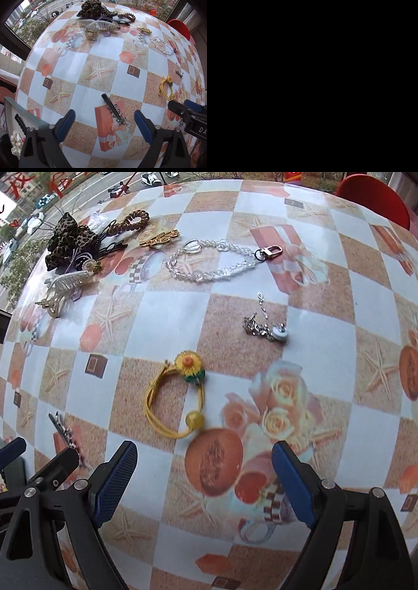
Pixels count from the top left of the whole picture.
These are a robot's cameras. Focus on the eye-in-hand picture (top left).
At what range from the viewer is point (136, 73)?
5.74 inches

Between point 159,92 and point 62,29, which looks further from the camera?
point 62,29

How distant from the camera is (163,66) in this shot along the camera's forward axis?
0.495 feet

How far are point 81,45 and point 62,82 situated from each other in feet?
0.30

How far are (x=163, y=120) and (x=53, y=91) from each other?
244 mm

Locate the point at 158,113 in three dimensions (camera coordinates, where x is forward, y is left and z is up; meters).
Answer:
(0.133, -0.113, -0.053)

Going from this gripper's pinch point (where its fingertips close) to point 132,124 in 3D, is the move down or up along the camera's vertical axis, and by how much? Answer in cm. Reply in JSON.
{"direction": "down", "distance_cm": 3.2}

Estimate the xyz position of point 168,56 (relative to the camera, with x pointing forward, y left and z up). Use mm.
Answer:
(157, -179, 89)

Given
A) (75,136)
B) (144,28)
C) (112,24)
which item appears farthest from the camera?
(144,28)

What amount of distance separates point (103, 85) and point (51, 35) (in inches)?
8.62

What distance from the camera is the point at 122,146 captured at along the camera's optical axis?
12.3cm

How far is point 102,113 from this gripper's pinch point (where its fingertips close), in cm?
1.0

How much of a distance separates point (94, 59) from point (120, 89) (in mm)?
77

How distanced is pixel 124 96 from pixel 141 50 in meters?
0.11

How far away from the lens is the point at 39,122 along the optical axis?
108 mm

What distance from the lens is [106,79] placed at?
143 millimetres

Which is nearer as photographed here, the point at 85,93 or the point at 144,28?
the point at 85,93

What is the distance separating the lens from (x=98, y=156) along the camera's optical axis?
0.12m

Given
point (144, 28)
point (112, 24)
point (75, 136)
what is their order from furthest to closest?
point (144, 28), point (112, 24), point (75, 136)

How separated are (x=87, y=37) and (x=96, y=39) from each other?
0.02m

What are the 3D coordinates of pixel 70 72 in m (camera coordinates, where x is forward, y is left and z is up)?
(0.144, 0.065, 0.031)

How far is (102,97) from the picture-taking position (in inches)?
5.43

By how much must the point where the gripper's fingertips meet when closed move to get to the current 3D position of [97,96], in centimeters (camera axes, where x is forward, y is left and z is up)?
(0.7, 1.1, 2.0)

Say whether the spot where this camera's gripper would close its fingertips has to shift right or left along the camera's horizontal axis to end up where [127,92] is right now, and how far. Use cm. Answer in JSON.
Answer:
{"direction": "right", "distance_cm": 4.3}

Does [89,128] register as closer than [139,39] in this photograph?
Yes

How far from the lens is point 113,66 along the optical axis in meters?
0.15

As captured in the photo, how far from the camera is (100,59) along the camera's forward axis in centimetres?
15.0
